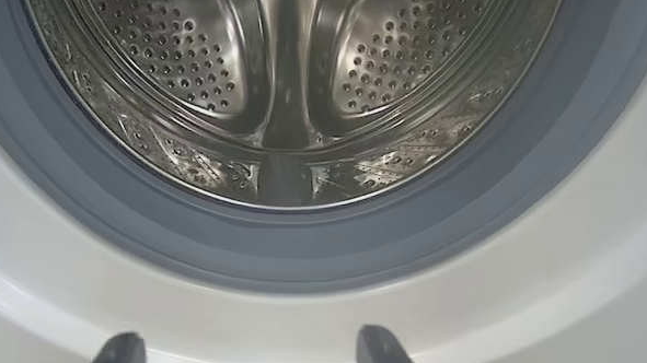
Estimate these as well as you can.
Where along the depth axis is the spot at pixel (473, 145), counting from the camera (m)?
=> 0.31 m
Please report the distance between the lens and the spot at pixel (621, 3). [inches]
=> 10 in
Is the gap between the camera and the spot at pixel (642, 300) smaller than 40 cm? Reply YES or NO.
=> YES
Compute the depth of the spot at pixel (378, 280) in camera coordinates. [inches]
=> 13 in
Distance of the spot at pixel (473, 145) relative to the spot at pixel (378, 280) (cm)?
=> 9 cm
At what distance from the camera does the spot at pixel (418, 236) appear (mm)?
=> 307 mm
